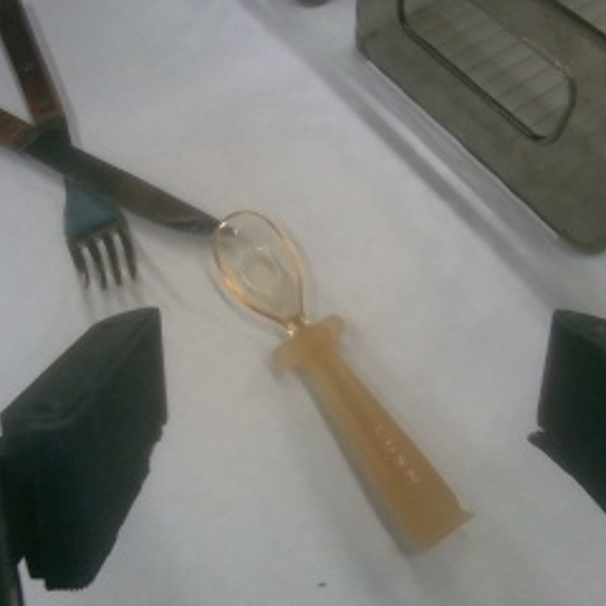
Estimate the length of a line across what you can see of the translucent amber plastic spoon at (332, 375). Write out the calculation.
Physical size ≈ 13.9 cm
Endpoints: (227, 218), (440, 537)
Size in the image = √((440 − 227)² + (537 − 218)²) = 384 px
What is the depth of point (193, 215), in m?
0.21
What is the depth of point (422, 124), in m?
0.24
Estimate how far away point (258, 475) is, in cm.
17.7
